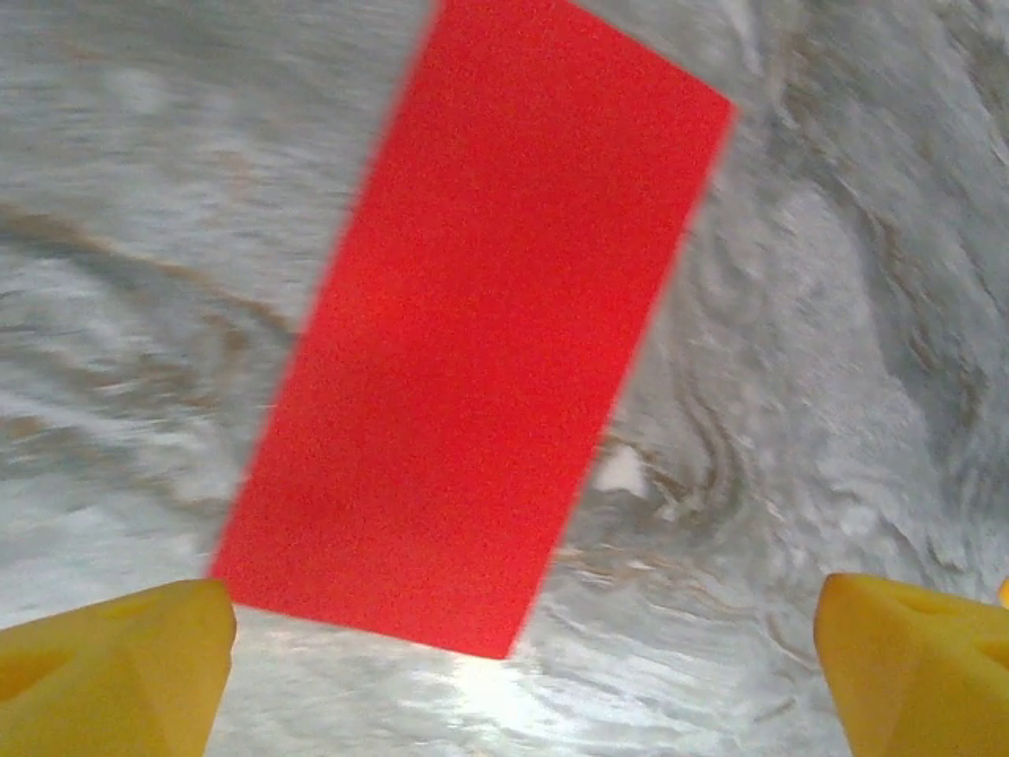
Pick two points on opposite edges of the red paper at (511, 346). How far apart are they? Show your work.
Real span ≈ 10.1 cm
Edge pixels: (330, 272), (618, 390)
Apparent span = √((618 − 330)² + (390 − 272)²) = 311 px
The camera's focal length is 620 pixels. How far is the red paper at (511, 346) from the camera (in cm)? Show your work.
Depth = focal length × real span / apparent span = 620 × 10.1 / 311 = 20.1 cm
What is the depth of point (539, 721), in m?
0.222
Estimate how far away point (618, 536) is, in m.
0.223
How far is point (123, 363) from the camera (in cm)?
15.3
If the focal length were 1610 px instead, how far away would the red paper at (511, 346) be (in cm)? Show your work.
Depth = focal length × real span / apparent span = 1610 × 10.1 / 311 = 52.3 cm
